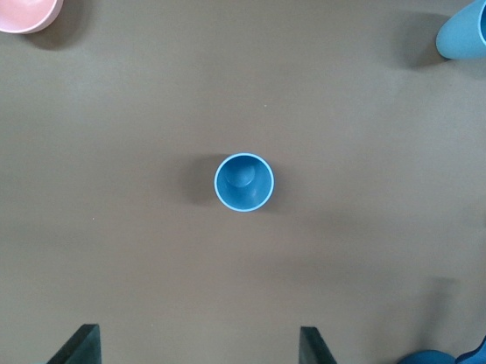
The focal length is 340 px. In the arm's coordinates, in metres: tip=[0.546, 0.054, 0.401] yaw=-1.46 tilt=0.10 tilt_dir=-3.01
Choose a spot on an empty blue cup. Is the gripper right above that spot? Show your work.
Empty blue cup: at (243, 183)
Spot straight below the gripper: (215, 194)
Gap right in the image ≈ 0.045 m
Gap up in the image ≈ 0.018 m
Image right, in the arm's axes = (cos(yaw), sin(yaw)) = (cos(-1.46), sin(-1.46)) = (0.111, -0.994)
Image up, in the arm's axes = (-sin(yaw), cos(yaw)) = (0.994, 0.111)
Move = gap right × image right + gap up × image up = 0.045 × (0.111, -0.994) + 0.018 × (0.994, 0.111) = (0.023, -0.043) m
Goal = tip + move = (0.546, 0.054) + (0.023, -0.043) = (0.569, 0.011) m
Length of the move = √(0.023² + (-0.043)²) = 0.049 m
Lined up (within 0.02 m)? 0.049 ≥ 0.02, so no
